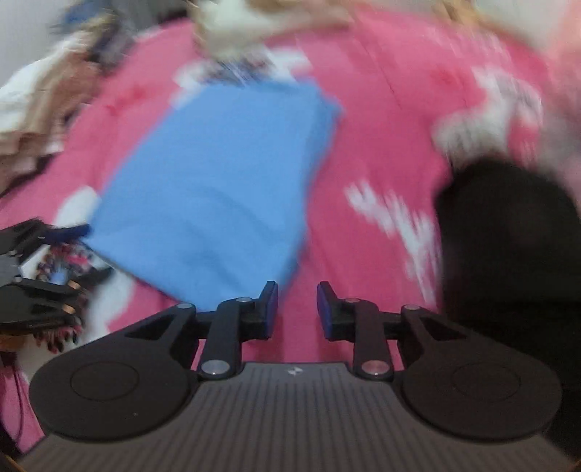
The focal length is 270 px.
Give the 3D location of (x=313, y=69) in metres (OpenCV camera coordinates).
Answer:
(0.034, -0.281, 0.406)

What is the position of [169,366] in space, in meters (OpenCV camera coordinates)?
(-0.030, 0.032, 0.054)

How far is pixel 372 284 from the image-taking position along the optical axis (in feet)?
0.69

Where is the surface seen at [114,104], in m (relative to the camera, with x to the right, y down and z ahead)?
(-0.348, -0.251, 0.398)

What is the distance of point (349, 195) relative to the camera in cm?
25.7

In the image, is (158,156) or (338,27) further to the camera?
(338,27)

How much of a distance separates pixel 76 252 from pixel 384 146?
37.5 cm

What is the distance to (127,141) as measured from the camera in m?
0.33

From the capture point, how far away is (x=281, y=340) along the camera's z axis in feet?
0.63

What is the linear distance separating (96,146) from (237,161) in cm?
27.4

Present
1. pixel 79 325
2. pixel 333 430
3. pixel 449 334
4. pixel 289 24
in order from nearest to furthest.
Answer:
pixel 333 430
pixel 449 334
pixel 79 325
pixel 289 24

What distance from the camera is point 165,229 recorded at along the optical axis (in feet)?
0.75

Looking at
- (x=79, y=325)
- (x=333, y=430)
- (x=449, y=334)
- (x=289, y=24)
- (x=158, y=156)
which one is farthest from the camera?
(x=289, y=24)

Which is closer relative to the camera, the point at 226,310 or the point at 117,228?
the point at 226,310

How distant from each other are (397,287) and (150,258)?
0.698ft

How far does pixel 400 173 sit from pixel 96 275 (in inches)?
13.20

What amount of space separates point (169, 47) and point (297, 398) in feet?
2.53

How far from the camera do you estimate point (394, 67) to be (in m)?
0.42

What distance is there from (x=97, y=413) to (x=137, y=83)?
1.975 ft

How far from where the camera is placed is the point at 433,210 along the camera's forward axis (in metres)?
0.25

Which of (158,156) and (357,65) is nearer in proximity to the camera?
(158,156)

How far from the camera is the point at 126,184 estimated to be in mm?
266

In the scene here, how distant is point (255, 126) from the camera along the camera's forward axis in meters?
0.29
